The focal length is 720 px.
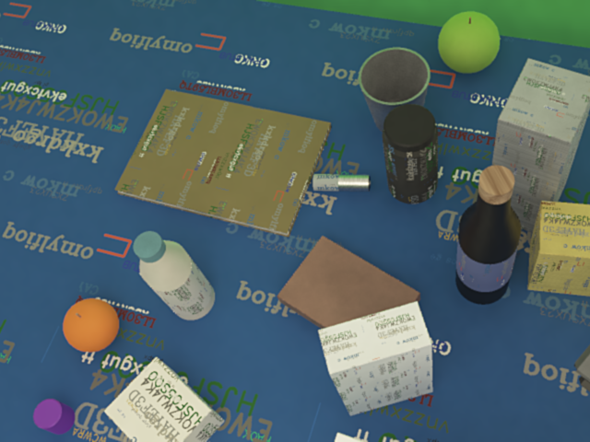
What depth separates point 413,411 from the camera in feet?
2.524

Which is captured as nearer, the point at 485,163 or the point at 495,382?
the point at 495,382

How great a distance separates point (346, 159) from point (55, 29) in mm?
525

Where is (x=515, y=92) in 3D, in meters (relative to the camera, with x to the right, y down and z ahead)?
(0.214, -0.125, 0.690)

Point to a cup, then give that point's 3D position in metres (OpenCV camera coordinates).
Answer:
[393, 81], at (0.127, -0.181, 0.927)

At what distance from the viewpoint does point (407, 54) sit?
0.885 m

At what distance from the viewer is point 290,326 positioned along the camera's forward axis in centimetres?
83.8

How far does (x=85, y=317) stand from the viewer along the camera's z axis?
2.707 feet

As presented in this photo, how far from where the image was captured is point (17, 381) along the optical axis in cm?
86.7

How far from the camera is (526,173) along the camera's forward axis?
0.735m

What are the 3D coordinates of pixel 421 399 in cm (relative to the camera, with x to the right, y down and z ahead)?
(13.7, 19.3, 77.4)

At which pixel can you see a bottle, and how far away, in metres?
(173, 276), 0.764 metres

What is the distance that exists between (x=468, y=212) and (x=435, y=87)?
0.318 meters

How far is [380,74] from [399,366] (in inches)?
16.10

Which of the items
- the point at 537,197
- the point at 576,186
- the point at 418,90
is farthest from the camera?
the point at 418,90

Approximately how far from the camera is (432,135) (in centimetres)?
77.1

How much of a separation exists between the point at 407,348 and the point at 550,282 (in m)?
0.241

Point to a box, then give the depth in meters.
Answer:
[162,409], 0.761 meters

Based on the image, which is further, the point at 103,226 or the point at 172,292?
the point at 103,226

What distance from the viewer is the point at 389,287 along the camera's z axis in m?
0.816
